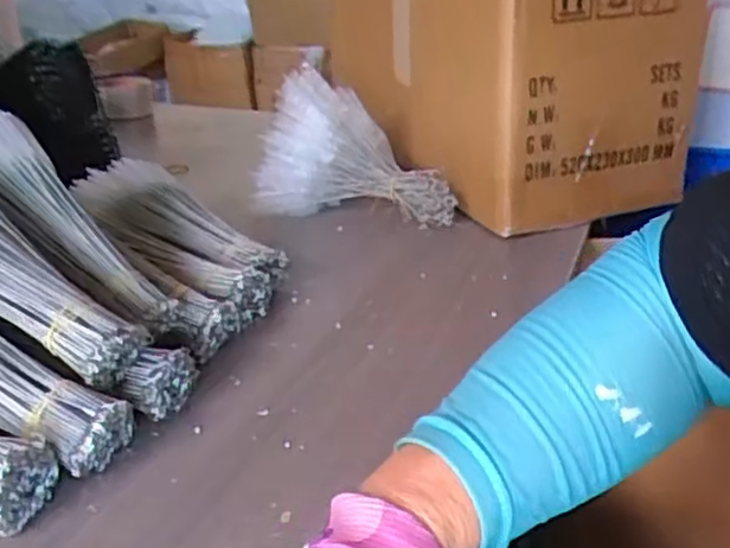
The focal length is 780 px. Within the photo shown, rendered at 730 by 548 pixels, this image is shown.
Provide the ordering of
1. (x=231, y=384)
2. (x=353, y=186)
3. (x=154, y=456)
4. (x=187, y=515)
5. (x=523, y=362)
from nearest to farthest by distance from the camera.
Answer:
(x=523, y=362)
(x=187, y=515)
(x=154, y=456)
(x=231, y=384)
(x=353, y=186)

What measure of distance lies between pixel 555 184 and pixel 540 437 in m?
0.53

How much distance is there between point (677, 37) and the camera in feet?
2.48

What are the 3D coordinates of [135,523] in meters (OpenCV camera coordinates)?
(-0.128, 0.140, 0.438)

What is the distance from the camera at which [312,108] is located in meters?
0.87

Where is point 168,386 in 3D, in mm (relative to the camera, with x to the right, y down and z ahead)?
(-131, 75, 521)

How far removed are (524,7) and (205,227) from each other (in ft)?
1.17

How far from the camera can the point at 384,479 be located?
28.1 cm

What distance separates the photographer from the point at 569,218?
0.81 m

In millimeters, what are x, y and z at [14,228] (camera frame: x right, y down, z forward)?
(-249, -32, 559)

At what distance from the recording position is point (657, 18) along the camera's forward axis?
28.93 inches

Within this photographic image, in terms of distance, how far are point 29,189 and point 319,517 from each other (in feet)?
1.17

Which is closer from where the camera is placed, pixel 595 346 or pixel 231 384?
pixel 595 346

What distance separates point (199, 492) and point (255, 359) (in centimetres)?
15.1

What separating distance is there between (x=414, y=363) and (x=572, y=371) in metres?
0.29

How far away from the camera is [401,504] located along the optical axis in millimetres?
266

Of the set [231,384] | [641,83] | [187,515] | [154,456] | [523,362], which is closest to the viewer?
[523,362]

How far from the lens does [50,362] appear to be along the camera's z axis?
19.81 inches

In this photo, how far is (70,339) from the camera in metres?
0.50

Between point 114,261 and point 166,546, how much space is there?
0.807 ft

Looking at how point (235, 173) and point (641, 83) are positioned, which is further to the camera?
point (235, 173)

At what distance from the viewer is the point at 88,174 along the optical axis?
81.8 cm

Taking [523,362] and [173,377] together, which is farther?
[173,377]
